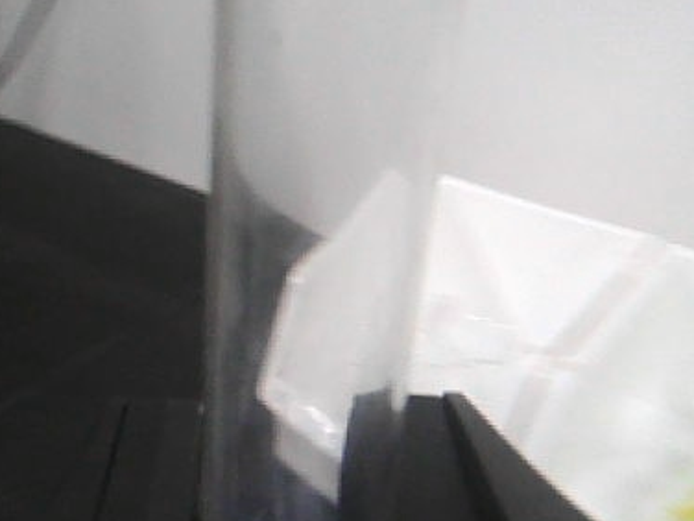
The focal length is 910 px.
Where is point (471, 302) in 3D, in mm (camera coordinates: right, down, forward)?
(89, 30, 664)

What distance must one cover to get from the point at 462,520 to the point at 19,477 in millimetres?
499

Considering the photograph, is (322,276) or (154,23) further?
(154,23)

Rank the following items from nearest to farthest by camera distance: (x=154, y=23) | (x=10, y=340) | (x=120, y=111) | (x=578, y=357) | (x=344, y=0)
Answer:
(x=344, y=0)
(x=578, y=357)
(x=10, y=340)
(x=154, y=23)
(x=120, y=111)

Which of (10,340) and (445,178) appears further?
(445,178)

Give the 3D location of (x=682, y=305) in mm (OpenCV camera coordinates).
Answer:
(206, 27, 585)

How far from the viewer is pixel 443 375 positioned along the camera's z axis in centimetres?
62.1

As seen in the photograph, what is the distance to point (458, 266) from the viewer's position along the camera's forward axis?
0.67 metres

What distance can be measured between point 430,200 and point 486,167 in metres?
0.08

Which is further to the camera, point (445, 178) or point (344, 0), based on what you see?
point (445, 178)

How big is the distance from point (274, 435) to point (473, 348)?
1.866 ft

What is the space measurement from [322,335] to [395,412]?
0.01m

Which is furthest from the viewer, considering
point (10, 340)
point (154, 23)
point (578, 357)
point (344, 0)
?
point (154, 23)

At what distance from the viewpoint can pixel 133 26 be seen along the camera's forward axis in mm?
864

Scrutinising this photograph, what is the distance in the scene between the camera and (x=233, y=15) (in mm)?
87

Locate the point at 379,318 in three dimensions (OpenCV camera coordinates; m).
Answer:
(0.003, 0.006, 0.096)

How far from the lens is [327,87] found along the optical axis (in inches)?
3.43

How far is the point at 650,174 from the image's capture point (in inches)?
25.13

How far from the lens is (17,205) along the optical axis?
34.01 inches

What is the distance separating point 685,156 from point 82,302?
0.46 metres

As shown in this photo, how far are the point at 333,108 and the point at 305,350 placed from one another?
0.086ft

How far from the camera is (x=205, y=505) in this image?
98 millimetres

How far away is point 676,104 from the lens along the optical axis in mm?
615
